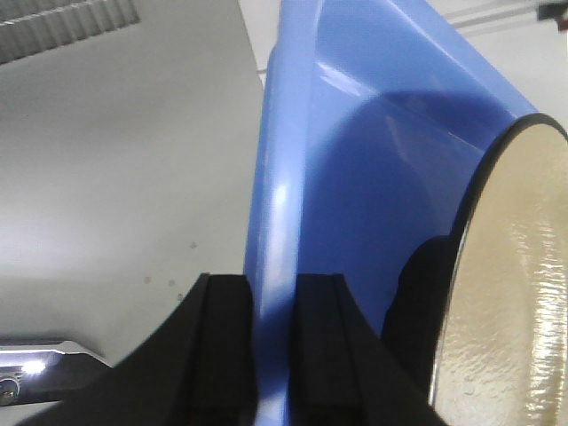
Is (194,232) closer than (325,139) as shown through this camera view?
No

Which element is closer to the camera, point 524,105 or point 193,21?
point 524,105

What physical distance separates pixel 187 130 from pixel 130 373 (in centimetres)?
117.9

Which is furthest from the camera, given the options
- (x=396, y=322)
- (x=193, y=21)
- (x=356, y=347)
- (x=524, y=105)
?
(x=193, y=21)

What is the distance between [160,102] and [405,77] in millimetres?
1026

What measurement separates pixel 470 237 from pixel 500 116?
3.85 inches

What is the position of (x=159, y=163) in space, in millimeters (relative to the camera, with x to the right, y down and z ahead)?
(-301, -79, 1156)

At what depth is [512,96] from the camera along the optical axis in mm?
247

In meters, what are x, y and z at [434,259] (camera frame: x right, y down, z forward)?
(0.078, 0.032, 0.213)

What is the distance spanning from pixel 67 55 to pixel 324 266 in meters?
1.007

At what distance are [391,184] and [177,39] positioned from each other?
3.557ft

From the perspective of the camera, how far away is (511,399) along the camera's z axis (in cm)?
22.4

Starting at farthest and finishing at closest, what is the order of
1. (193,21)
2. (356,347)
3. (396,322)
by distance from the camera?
(193,21)
(396,322)
(356,347)

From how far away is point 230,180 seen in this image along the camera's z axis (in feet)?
4.260

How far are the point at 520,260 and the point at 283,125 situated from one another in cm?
17.3

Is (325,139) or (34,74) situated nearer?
(325,139)

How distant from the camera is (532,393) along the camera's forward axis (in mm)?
235

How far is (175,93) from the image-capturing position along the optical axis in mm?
1191

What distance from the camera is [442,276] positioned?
0.158 m

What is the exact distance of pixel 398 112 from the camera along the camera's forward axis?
24.9cm

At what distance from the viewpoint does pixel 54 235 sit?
0.998 meters

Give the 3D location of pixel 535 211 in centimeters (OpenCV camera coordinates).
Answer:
(13.4, 0.9, 22.6)

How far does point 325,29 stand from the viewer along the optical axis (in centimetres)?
17.8
